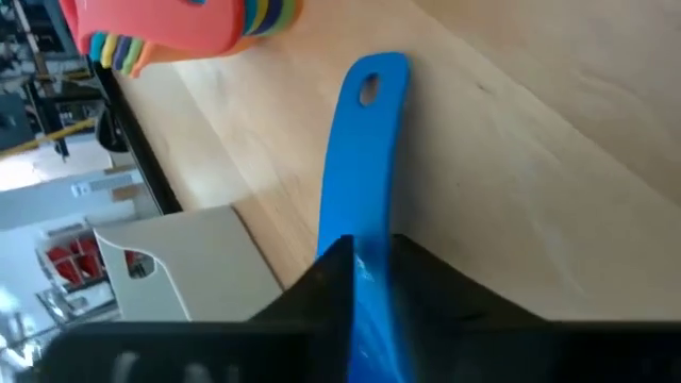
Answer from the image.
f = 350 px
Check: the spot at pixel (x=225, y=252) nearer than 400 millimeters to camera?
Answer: Yes.
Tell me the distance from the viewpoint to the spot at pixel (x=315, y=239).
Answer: About 159 millimeters.
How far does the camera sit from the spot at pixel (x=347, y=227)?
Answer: About 112 millimeters.
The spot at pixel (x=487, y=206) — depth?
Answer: About 89 millimeters.
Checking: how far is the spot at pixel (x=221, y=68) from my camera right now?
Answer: About 183 millimeters.
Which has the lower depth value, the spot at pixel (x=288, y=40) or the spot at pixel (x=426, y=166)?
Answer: The spot at pixel (x=426, y=166).
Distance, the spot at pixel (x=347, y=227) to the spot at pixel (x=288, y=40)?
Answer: About 77 millimeters.
